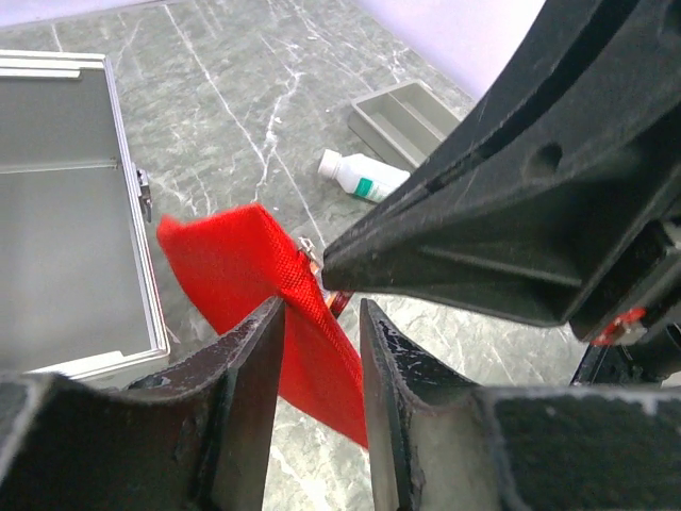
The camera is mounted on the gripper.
my fingertips and the white bottle at (363, 176): how far apart? -> 12.9 inches
